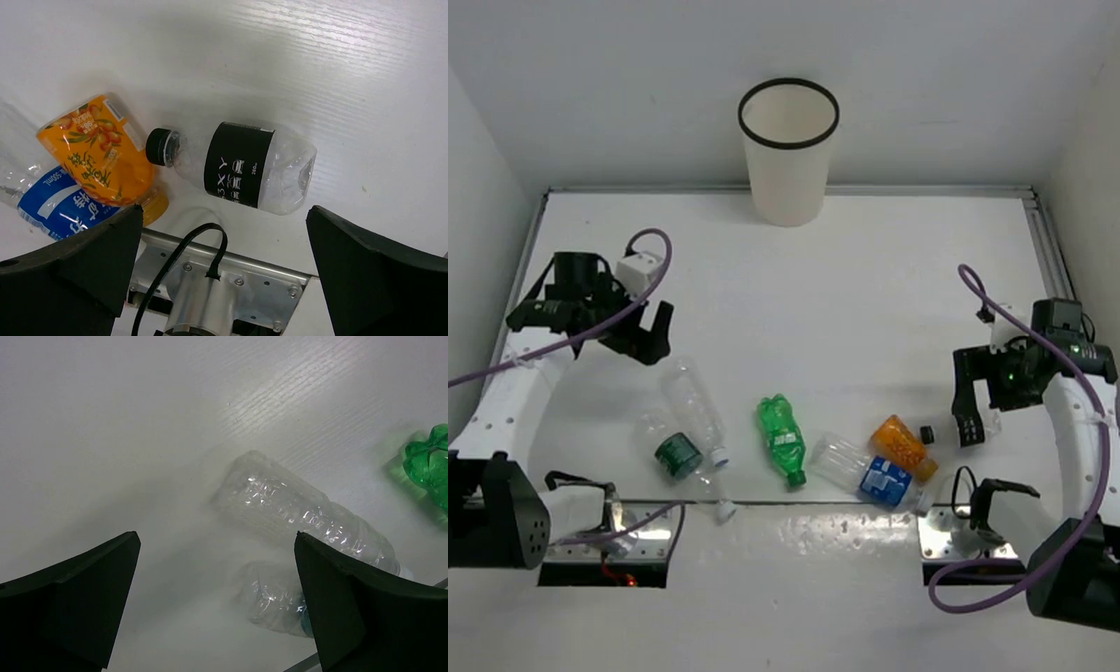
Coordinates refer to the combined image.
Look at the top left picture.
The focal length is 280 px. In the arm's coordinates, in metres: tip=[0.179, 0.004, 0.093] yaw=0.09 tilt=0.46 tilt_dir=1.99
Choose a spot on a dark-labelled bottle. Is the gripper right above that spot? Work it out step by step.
Dark-labelled bottle: pixel (241, 168)
Going straight down, the gripper lands at: (236, 171)
Gap right in the image ≈ 0.004 m
Gap up in the image ≈ 0.003 m
Image right, in the arm's axes = (cos(yaw), sin(yaw)) = (cos(0.09), sin(0.09)) = (0.996, 0.090)
Image up, in the arm's axes = (-sin(yaw), cos(yaw)) = (-0.090, 0.996)
Move = gap right * image right + gap up * image up = 0.004 * (0.996, 0.090) + 0.003 * (-0.090, 0.996) = (0.004, 0.003) m
New position = tip + move = (0.179, 0.004) + (0.004, 0.003) = (0.183, 0.007) m
Distance to move = sqrt(0.004^2 + 0.003^2) = 0.005 m
Lined up (within 0.02 m)? 0.005 < 0.02, so yes
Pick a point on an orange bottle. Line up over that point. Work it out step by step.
Orange bottle: pixel (101, 157)
Going straight down, the gripper lands at: (236, 171)
Gap right in the image ≈ -0.109 m
Gap up in the image ≈ 0.002 m
Image right, in the arm's axes = (cos(yaw), sin(yaw)) = (cos(0.09), sin(0.09)) = (0.996, 0.090)
Image up, in the arm's axes = (-sin(yaw), cos(yaw)) = (-0.090, 0.996)
Move = gap right * image right + gap up * image up = -0.109 * (0.996, 0.090) + 0.002 * (-0.090, 0.996) = (-0.109, -0.008) m
New position = tip + move = (0.179, 0.004) + (-0.109, -0.008) = (0.070, -0.004) m
Distance to move = sqrt((-0.109)^2 + (-0.008)^2) = 0.109 m
Already lined up (within 0.02 m)? 0.109 >= 0.02, so no
